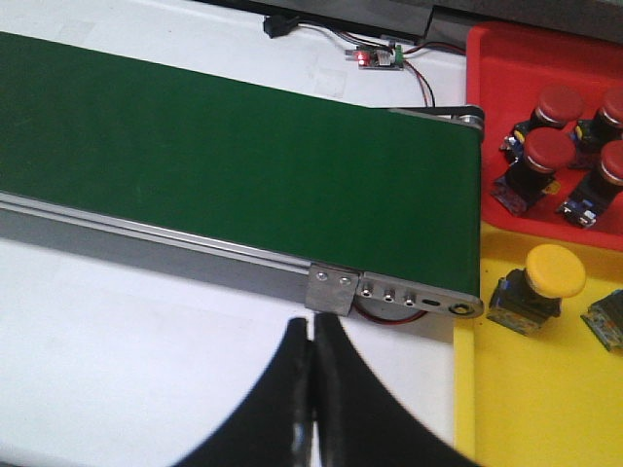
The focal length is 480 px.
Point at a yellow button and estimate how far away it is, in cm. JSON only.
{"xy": [557, 274], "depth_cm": 30.7}
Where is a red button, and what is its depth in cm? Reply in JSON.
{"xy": [561, 104], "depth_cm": 39.0}
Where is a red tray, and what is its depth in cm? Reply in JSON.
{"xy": [513, 60], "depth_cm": 52.1}
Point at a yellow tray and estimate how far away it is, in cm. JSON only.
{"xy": [539, 396], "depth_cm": 34.0}
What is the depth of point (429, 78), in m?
0.52
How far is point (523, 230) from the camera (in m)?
0.38
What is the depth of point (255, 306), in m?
0.36
